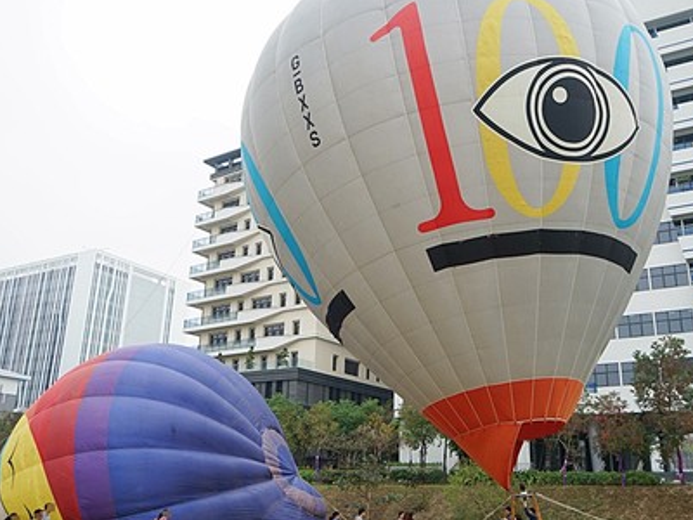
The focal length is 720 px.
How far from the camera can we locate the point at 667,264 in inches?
1638

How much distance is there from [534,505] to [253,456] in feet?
25.8

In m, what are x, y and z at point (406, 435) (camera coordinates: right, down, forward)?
(2.92, 8.55, 35.14)

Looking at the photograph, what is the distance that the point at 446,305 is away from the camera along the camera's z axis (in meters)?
10.4

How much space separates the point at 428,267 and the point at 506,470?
3133mm

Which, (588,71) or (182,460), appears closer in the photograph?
(588,71)

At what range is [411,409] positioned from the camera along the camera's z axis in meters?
34.6

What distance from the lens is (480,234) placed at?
33.2 feet

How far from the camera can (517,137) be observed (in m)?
10.00

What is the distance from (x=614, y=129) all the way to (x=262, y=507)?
11.3 m

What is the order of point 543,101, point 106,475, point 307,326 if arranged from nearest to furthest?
1. point 543,101
2. point 106,475
3. point 307,326

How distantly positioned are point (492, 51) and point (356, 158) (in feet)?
8.18

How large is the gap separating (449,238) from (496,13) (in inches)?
133

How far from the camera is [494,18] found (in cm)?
1041

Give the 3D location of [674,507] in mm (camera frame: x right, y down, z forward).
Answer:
(10196, 7664, 22055)

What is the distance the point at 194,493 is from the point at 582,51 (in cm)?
1187

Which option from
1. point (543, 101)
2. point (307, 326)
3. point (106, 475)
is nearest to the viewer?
point (543, 101)

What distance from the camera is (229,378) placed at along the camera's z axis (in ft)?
59.9

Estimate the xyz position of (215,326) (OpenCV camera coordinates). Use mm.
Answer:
(-10292, 5260, 57693)

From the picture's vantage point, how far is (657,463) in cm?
3794

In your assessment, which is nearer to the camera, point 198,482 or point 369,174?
point 369,174

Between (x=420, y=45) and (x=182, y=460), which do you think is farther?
(x=182, y=460)

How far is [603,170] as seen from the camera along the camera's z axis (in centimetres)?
1029
